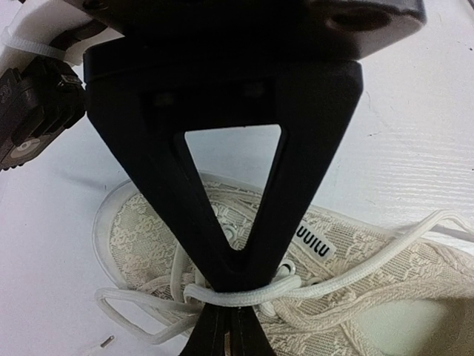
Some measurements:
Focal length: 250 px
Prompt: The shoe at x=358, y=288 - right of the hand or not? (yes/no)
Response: yes

